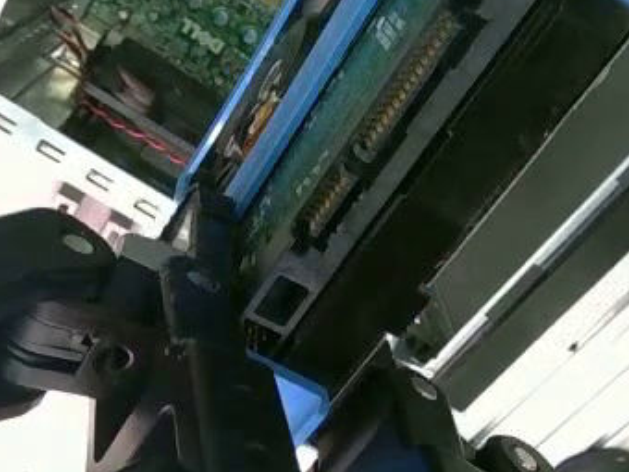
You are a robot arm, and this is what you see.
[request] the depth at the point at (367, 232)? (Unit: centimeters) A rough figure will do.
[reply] 12 cm
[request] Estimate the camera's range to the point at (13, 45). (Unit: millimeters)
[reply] 313 mm
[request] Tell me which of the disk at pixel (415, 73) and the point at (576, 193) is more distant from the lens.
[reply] The point at (576, 193)
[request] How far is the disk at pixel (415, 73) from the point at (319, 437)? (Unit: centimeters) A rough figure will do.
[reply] 7 cm
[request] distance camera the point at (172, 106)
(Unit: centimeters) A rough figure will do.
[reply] 34 cm
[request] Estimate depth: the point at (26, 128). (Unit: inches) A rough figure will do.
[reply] 11 in
